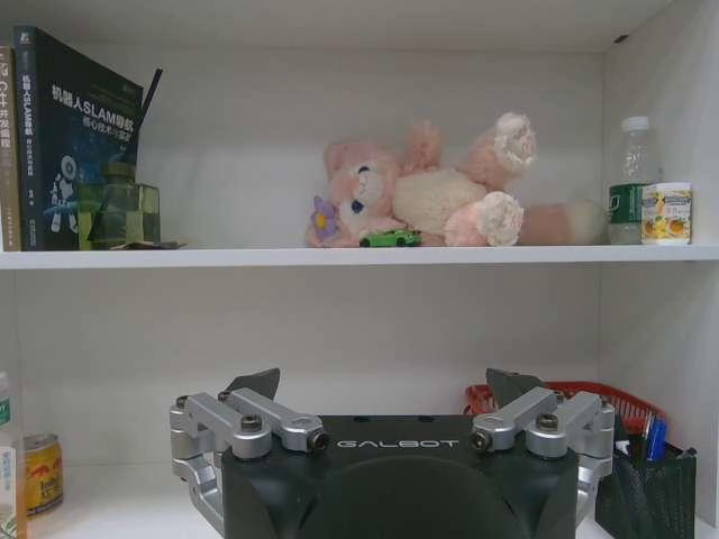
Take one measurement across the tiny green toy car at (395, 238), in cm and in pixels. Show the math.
Physical size ~ 7.4 cm
Edges: (363, 238), (420, 238)
Apparent size = 420 - 363 = 57 px
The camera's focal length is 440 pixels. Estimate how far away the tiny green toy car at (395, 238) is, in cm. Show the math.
Distance = focal length * physical size / apparent size = 440 * 7.4 / 57 = 57.1 cm
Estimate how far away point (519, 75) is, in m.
0.724
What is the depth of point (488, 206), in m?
0.509
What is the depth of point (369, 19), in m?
0.616
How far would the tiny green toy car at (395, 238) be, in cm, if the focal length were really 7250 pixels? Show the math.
Distance = focal length * physical size / apparent size = 7250 * 7.4 / 57 = 941.2 cm
